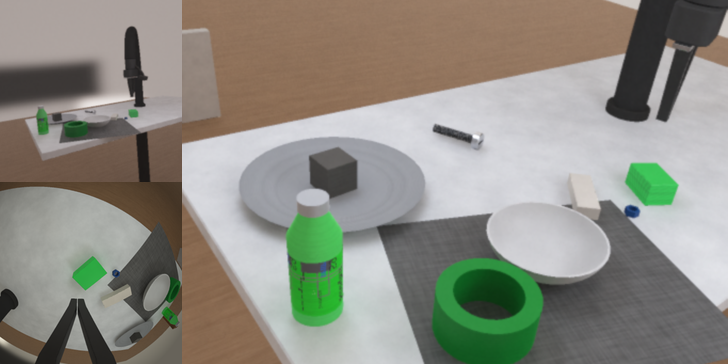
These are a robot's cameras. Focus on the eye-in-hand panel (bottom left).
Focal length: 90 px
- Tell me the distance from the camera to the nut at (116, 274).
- 24.2 centimetres
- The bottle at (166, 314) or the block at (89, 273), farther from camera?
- the bottle
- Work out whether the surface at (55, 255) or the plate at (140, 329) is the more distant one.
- the plate at (140, 329)
